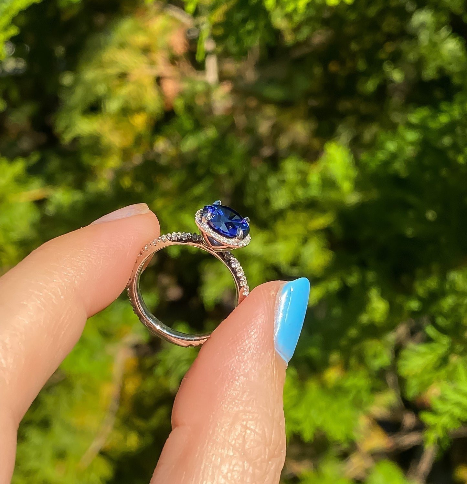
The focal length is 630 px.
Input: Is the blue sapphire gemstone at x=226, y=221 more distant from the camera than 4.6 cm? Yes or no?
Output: Yes
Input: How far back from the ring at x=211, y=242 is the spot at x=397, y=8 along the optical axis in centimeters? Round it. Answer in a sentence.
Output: In this image, the spot at x=397, y=8 is behind the ring at x=211, y=242 by roughly 3 cm.
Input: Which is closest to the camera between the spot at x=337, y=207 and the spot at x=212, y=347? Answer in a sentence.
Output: Of the spot at x=337, y=207 and the spot at x=212, y=347, the camera is closer to the spot at x=212, y=347.
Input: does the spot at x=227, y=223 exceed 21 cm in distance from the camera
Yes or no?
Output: No
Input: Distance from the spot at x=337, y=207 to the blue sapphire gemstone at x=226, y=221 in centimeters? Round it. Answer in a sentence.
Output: The blue sapphire gemstone at x=226, y=221 and the spot at x=337, y=207 are 4 cm apart.
